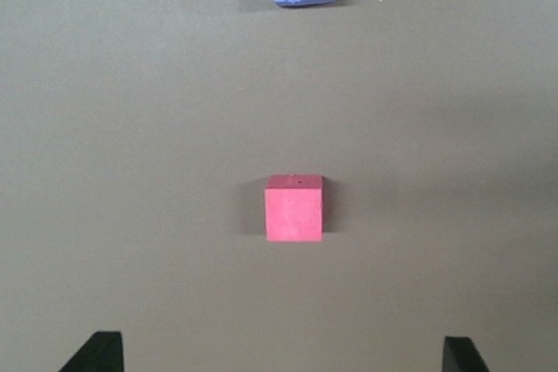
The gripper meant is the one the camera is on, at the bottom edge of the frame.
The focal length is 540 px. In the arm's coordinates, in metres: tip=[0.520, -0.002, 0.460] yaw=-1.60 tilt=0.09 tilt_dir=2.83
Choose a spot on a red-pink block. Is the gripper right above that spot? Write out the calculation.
Red-pink block: at (292, 195)
Spot straight below the gripper: (318, 148)
Gap right in the image: about -0.026 m
Gap up in the image: about -0.041 m
Image right, in the arm's axes = (cos(yaw), sin(yaw)) = (cos(-1.60), sin(-1.60)) = (-0.029, -1.000)
Image up, in the arm's axes = (-sin(yaw), cos(yaw)) = (1.000, -0.029)
Move = gap right * image right + gap up * image up = -0.026 * (-0.029, -1.000) + (-0.041) * (1.000, -0.029) = (-0.040, 0.027) m
New position = tip + move = (0.520, -0.002) + (-0.040, 0.027) = (0.480, 0.025) m
Distance to move = sqrt((-0.040)^2 + 0.027^2) = 0.048 m
Lined up (within 0.02 m)? 0.048 >= 0.02, so no
